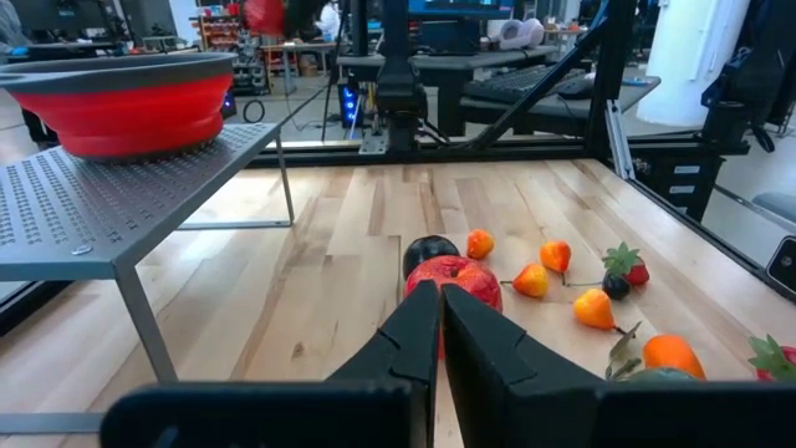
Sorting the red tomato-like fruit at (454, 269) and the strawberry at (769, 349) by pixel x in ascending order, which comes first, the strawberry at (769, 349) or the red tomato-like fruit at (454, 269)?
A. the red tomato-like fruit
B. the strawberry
A
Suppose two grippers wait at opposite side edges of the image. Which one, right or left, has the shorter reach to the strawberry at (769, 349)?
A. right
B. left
A
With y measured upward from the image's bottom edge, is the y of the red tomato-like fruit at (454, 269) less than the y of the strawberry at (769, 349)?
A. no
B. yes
A
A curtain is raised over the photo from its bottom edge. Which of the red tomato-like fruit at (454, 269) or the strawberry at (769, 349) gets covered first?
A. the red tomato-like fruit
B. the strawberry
B
